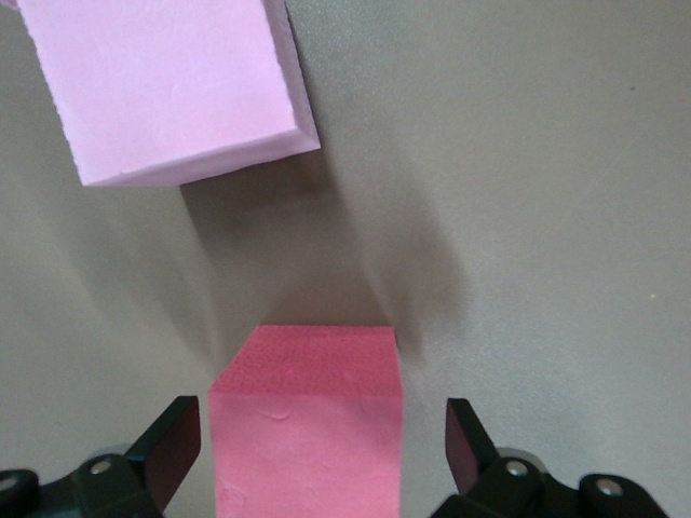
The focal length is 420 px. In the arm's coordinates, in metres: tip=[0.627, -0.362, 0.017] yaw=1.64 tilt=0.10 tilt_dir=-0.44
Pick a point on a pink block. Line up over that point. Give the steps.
Pink block: at (306, 405)
Going straight down, the gripper lands at: (322, 421)
Gap right in the image ≈ 0.000 m
Gap up in the image ≈ 0.028 m
Image right, in the arm's axes = (cos(yaw), sin(yaw)) = (cos(1.64), sin(1.64)) = (-0.069, 0.998)
Image up, in the arm's axes = (-sin(yaw), cos(yaw)) = (-0.998, -0.069)
Move = gap right × image right + gap up × image up = 0.000 × (-0.069, 0.998) + 0.028 × (-0.998, -0.069) = (-0.028, -0.002) m
Target = tip + move = (0.627, -0.362) + (-0.028, -0.002) = (0.599, -0.364) m
Length of the move = √((-0.028)² + (-0.002)²) = 0.028 m
Lined up before the move (within 0.02 m)? 0.028 ≥ 0.02, so no
